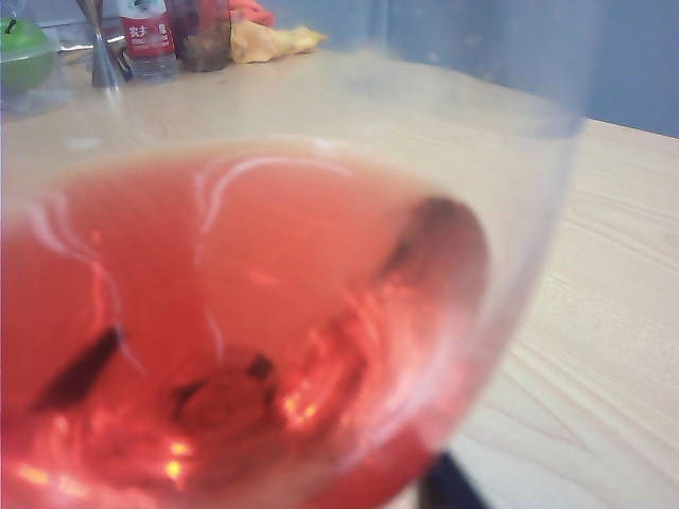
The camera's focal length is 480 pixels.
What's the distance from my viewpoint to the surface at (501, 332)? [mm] Roughly 229 mm.
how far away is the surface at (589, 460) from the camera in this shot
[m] About 0.170 m from the camera.
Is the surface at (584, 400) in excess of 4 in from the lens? yes
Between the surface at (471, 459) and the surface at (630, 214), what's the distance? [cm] It's about 22.7 cm.
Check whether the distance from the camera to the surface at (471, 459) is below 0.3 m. yes
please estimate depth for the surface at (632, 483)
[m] About 0.162 m.
